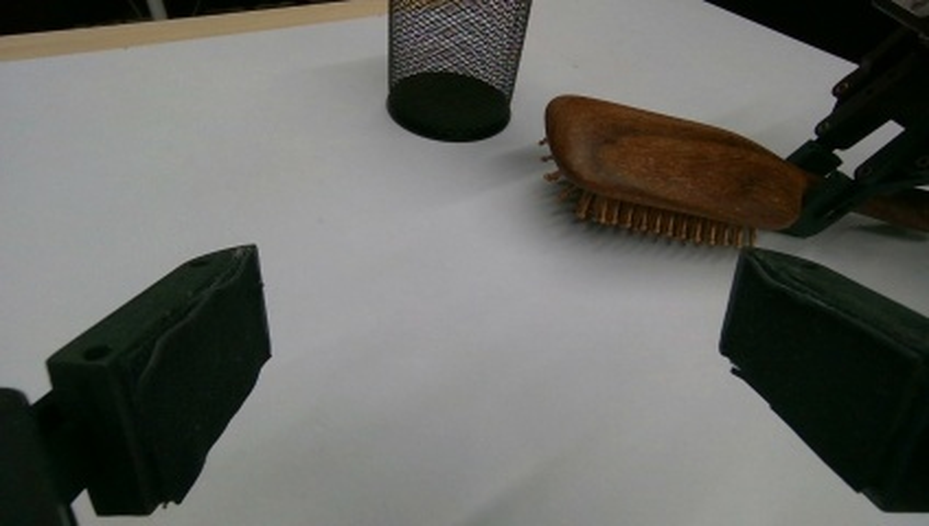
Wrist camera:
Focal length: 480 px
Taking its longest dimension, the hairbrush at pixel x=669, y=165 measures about 0.128 meters.
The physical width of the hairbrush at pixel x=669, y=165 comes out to 0.061 meters.
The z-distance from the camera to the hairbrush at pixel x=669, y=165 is 0.225 meters.
